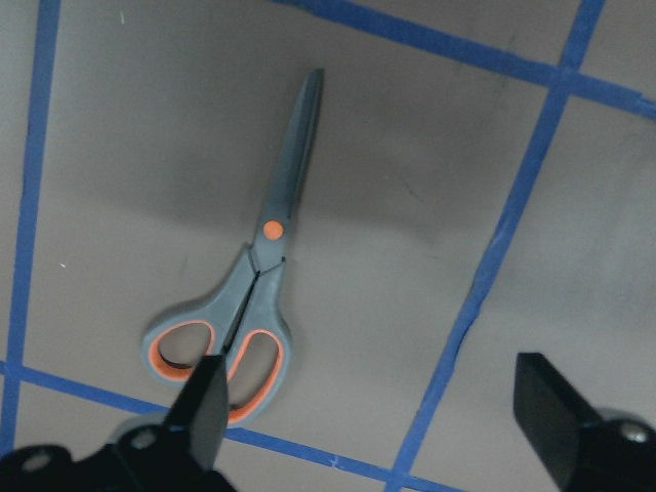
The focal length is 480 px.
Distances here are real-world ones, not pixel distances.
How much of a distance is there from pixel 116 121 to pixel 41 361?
0.146 meters

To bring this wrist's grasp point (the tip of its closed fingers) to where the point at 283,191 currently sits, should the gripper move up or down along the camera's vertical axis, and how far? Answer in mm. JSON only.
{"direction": "up", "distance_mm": 65}

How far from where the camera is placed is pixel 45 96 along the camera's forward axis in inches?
9.16

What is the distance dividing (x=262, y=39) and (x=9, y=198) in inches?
6.11

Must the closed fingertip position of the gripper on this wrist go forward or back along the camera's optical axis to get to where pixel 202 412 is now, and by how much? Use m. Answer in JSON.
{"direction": "back", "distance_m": 0.041}

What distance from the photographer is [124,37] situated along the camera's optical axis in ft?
0.733

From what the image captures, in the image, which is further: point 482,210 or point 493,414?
point 493,414

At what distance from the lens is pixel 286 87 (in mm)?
227

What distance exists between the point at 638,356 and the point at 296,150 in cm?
21.3

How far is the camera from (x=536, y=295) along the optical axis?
0.252 meters

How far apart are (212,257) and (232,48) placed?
10.4cm

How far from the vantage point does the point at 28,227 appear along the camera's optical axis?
25.2cm

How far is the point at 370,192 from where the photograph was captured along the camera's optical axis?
239 millimetres

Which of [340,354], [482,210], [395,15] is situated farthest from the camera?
[340,354]

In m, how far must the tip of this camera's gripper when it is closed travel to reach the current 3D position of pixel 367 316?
0.100

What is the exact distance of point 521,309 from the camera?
254 mm

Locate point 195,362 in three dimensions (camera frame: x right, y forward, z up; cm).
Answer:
(-7.9, 26.7, -6.6)

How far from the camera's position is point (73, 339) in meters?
0.269

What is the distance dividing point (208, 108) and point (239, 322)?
110mm

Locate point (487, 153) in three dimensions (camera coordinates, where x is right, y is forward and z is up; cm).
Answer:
(7.3, 23.2, 4.4)

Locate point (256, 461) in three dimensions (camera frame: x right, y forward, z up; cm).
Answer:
(-4.8, 28.8, -13.0)

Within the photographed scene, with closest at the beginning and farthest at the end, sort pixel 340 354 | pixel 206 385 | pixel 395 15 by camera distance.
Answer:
pixel 206 385 → pixel 395 15 → pixel 340 354

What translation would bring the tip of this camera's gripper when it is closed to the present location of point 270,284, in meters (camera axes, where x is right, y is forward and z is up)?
(-0.046, 0.087, 0.018)

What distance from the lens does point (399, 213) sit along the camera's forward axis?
242mm

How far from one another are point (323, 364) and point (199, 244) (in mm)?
94

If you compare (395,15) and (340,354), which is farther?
(340,354)

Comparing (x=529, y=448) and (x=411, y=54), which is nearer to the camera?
(x=411, y=54)
